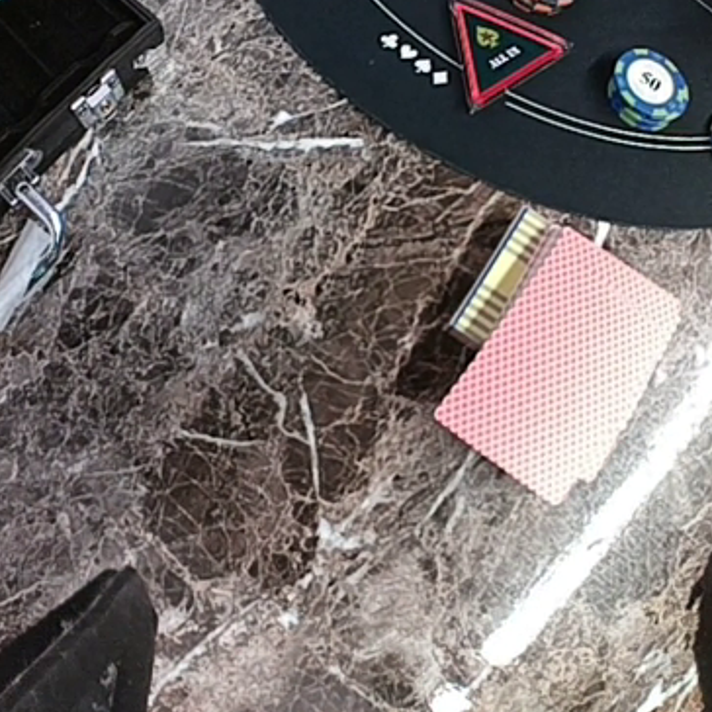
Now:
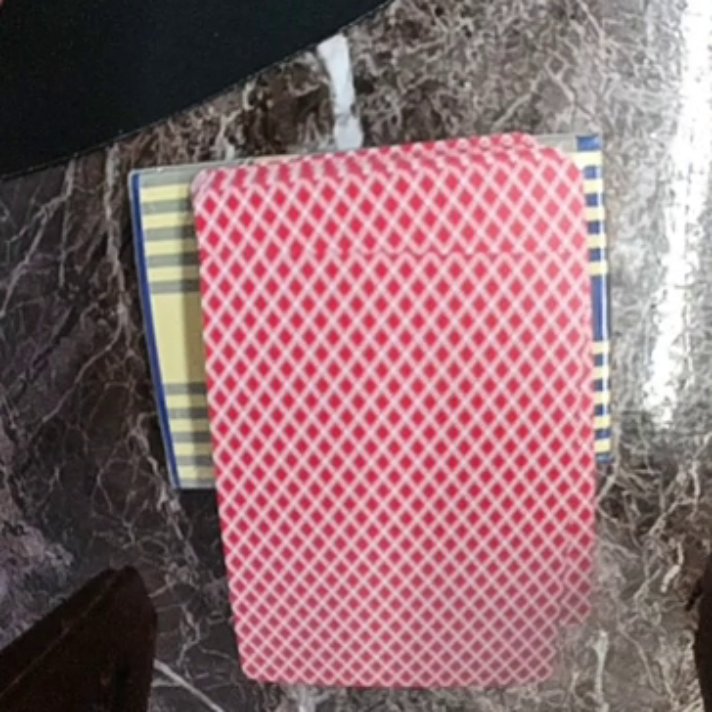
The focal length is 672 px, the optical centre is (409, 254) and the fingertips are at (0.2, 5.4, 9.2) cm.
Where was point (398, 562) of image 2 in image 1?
[527, 413]
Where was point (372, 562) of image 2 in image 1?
[518, 406]
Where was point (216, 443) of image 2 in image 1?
[495, 320]
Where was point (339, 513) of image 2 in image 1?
[521, 380]
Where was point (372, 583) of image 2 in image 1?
[511, 415]
